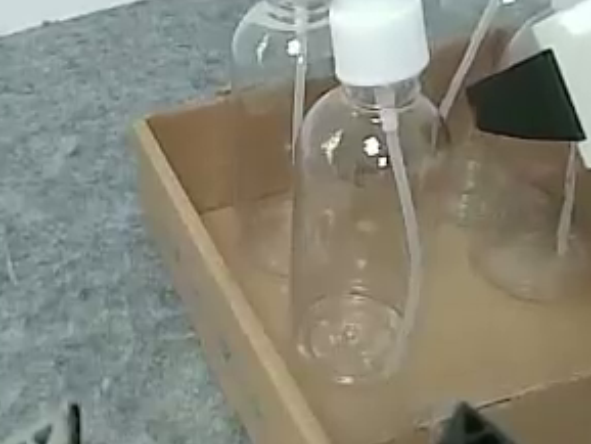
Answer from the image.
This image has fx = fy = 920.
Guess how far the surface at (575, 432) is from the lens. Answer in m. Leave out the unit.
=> 0.283
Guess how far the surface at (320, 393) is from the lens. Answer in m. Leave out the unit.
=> 0.331
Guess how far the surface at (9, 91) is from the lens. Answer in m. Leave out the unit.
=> 0.497
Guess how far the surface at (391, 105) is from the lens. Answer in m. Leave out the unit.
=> 0.270
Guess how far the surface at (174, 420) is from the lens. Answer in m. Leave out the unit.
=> 0.329
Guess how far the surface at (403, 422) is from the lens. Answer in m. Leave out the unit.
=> 0.323
